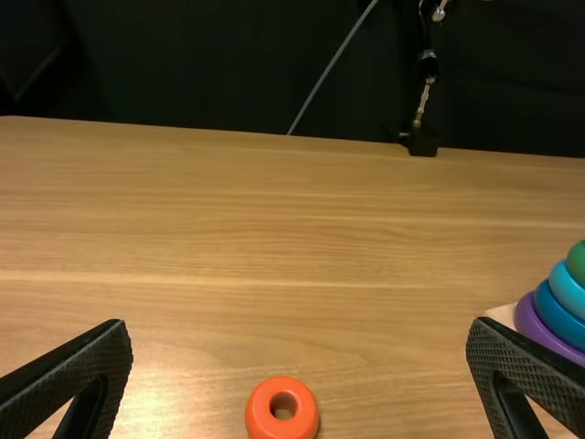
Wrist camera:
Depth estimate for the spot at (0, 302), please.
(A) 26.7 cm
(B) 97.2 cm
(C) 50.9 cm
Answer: (A)
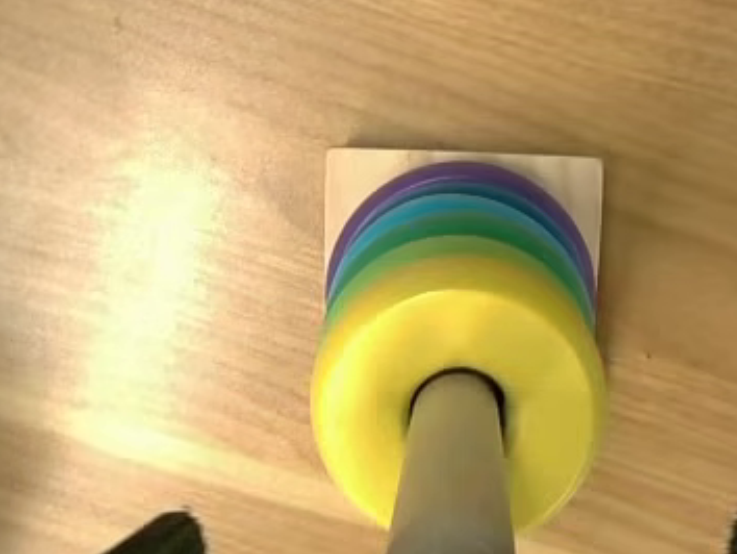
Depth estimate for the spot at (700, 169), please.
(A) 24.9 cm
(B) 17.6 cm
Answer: (A)
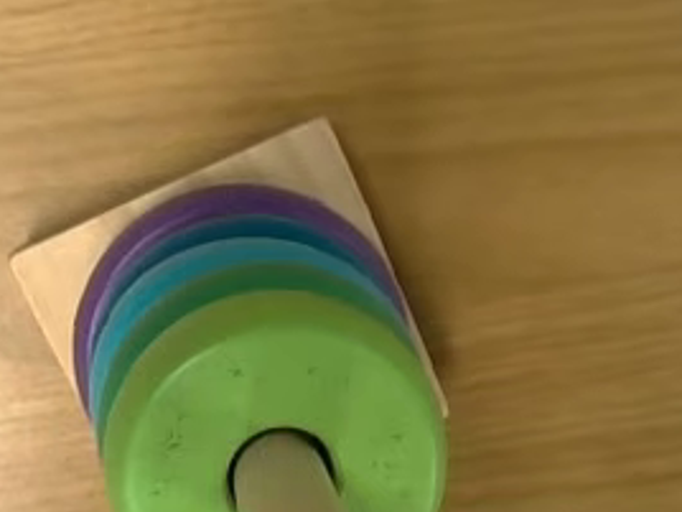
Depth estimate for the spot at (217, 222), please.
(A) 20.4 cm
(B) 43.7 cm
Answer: (A)
